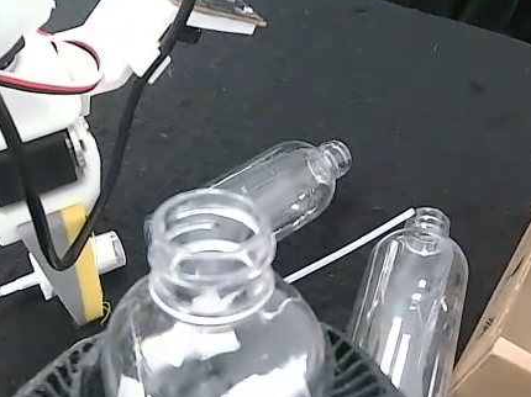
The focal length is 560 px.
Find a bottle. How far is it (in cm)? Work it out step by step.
Location: (216, 354)
Edges: (103, 375), (324, 375)
Size in pixels = 324 - 103 = 221 px
Real size: about 4.4 cm
Depth = focal length * real size / size in pixels = 560 * 4.4 / 221 = 11.1 cm
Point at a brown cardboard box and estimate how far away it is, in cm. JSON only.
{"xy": [521, 372], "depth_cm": 19.5}
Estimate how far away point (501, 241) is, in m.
0.288
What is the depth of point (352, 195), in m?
0.304
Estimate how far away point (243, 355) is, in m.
0.105
